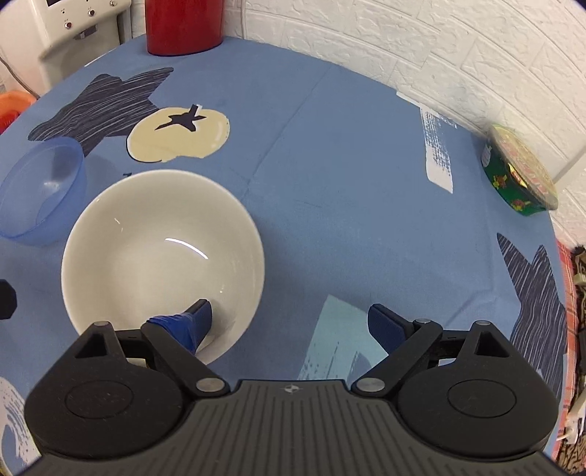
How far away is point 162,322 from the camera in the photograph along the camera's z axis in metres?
0.091

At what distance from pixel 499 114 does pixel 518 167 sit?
0.445 ft

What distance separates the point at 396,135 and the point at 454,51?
0.655ft

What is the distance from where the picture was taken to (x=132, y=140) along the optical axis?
23.1 cm

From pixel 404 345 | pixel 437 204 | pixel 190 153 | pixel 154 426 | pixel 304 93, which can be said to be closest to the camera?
pixel 154 426

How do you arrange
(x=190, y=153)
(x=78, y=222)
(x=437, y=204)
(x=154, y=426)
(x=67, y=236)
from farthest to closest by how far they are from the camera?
(x=437, y=204)
(x=190, y=153)
(x=67, y=236)
(x=78, y=222)
(x=154, y=426)

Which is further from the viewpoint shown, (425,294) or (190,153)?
(190,153)

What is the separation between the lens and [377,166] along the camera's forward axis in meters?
0.271

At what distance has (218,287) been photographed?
0.489ft

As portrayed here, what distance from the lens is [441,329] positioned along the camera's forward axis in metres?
0.082

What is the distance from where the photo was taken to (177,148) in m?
0.234

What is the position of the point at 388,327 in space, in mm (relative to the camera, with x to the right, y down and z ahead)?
(41, 38, 109)

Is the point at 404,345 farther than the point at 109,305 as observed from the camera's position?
No

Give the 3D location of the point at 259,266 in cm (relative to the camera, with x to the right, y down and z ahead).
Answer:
(-1.6, 1.3, 13.0)

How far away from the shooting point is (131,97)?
10.54 inches

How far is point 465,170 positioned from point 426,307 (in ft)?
0.741

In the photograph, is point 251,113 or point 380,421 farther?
point 251,113

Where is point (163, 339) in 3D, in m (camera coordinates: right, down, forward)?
(-0.040, 0.031, 0.074)

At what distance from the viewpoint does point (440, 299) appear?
0.675 ft

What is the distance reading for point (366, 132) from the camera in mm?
299

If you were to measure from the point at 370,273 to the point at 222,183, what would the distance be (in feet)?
0.464

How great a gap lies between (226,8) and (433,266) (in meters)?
0.520
